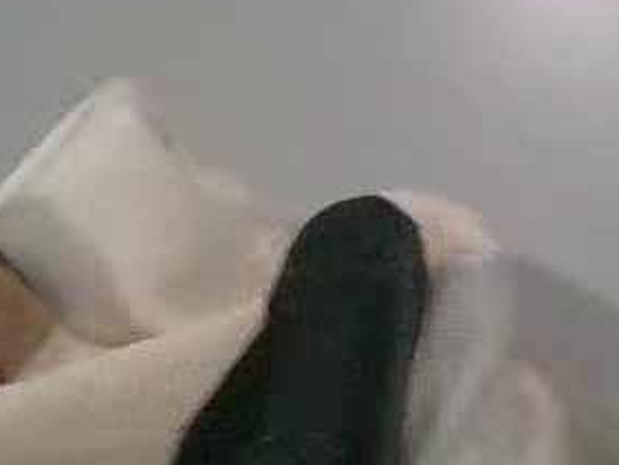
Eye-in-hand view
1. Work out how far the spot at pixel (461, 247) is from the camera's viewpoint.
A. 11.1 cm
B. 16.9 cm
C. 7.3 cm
A.
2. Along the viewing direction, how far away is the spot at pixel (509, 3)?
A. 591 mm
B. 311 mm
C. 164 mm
C.
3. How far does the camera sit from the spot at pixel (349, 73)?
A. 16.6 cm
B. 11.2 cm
A.
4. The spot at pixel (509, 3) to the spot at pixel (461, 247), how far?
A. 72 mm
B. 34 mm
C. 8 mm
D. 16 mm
A.
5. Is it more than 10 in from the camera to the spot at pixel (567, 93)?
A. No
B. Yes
A.
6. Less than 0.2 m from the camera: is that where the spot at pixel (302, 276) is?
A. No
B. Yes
B.
